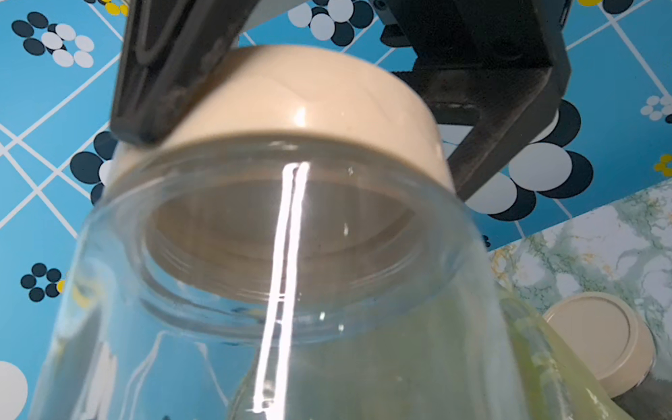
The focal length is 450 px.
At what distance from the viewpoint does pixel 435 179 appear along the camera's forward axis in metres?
0.076

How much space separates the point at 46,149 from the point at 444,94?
499 mm

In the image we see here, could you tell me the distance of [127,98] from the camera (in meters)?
0.073

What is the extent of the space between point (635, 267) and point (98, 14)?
2.414 feet

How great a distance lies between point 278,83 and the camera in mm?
75

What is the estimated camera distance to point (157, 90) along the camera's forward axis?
6.9 cm

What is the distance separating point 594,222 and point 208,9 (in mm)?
668

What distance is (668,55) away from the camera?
57.2cm

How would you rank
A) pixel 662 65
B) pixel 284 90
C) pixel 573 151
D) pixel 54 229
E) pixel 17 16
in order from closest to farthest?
1. pixel 284 90
2. pixel 54 229
3. pixel 17 16
4. pixel 662 65
5. pixel 573 151

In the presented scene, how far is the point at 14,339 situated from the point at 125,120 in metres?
0.436

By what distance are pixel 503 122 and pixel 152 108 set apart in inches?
3.74

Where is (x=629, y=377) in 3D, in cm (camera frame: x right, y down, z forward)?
(20.4, 11.2, 36.0)

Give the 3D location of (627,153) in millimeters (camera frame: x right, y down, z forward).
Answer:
(374, -71, 658)

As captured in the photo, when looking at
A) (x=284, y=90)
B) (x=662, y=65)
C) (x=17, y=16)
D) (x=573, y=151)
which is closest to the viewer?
(x=284, y=90)

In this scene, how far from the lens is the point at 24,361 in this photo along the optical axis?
1.283 feet

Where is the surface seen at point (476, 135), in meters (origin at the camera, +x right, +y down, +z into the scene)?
(0.037, -0.019, 0.131)

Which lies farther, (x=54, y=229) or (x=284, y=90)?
(x=54, y=229)

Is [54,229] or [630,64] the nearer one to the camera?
[54,229]

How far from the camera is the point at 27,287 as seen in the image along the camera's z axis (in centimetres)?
41.4

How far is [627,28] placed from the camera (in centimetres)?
56.4

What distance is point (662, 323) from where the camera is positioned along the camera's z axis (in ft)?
1.631

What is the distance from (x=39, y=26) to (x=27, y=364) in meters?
0.391

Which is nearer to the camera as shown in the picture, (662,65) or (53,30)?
(53,30)
